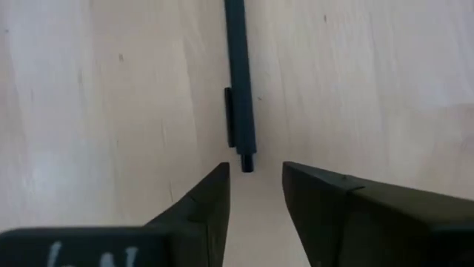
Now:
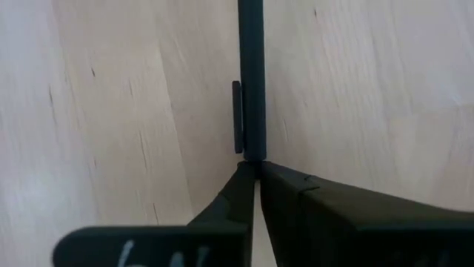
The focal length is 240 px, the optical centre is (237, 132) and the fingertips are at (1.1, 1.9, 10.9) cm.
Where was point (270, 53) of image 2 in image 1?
[283, 53]
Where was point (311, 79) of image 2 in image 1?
[317, 78]
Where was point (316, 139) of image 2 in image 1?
[318, 131]
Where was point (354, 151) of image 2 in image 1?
[349, 143]
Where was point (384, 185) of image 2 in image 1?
[375, 172]
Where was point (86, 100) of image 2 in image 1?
[113, 85]
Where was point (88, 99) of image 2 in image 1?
[115, 84]
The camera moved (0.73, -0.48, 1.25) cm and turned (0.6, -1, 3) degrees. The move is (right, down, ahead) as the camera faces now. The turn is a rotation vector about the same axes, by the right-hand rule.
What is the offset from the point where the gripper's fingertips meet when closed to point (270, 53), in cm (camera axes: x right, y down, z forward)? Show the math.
Same point in image 1: (283, 53)
Lens distortion: small
Without the rotation = (283, 53) rotated by (-0.6, 1, -3) degrees = (283, 53)
Shift in x = 283 - 270 = 13 px
Pixels from centre = 283 - 237 = 46 px
Depth = (focal length * move right - pixels from centre * move ahead) / shift = (240 * 0.73 - 46 * 1.25) / 13 = (175.2 - 57.5) / 13 = 117.7 / 13 = 9.1 cm
Right of the camera = (x - centre x) * depth / focal length = (270 - 237) * 9.1 / 240 = 1.3 cm
Down from the camera = (y - centre y) * depth / focal length = (53 - 132) * 9.1 / 240 = -3.0 cm
From the fingertips = (right, down, depth) - fingertips = (1.3, -3.0, 9.1) - (1.1, 1.9, 10.9) = (0.2, -4.9, -1.8) cm
If I closed now, would that point be between the fingertips? no
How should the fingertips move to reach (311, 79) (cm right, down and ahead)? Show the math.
Same point in image 1: (317, 78)
Lens distortion: small
Without the rotation = (317, 78) rotated by (-0.6, 1, -3) degrees = (319, 76)
Shift in x = 319 - 311 = 8 px, too small to triangulate
Estimated depth: about 9.8 cm
Right of the camera = (x - centre x) * depth / focal length = (311 - 237) * 9.8 / 240 = 3.0 cm
Down from the camera = (y - centre y) * depth / focal length = (79 - 132) * 9.8 / 240 = -2.2 cm
From the fingertips = (right, down, depth) - fingertips = (3.0, -2.2, 9.8) - (1.1, 1.9, 10.9) = (1.9, -4.1, -1.1) cm
If I closed now, would that point be between the fingertips? no
